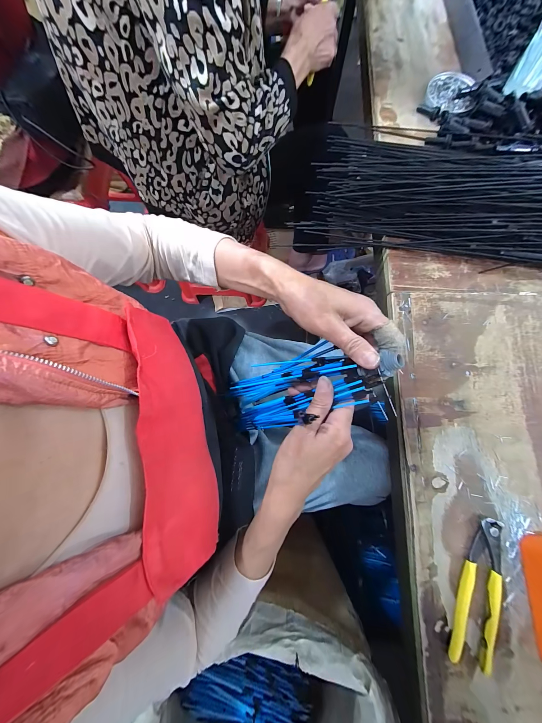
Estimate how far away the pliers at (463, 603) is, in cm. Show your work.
Opposite edges: (502, 524), (481, 670)
True size parallel to the image plane ≈ 17.8 cm
Size in pixels = √((502 − 481)² + (670 − 524)²) = 148 px
Focal length ≈ 250 px
Distance = focal length × true size / size in pixels = 250 × 17.8 / 148 = 30.1 cm
